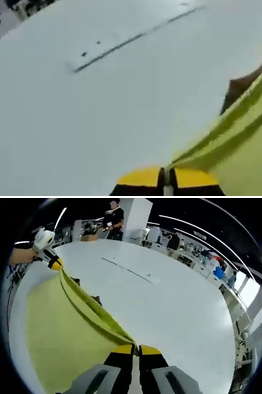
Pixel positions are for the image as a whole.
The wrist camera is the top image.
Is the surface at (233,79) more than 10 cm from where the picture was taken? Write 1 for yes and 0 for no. 1
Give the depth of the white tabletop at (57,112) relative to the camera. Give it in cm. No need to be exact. 21 cm
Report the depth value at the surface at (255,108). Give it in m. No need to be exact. 0.14 m
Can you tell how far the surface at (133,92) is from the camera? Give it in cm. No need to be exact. 20 cm
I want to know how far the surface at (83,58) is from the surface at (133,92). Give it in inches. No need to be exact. 5 in
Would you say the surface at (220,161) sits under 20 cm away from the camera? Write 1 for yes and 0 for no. 1
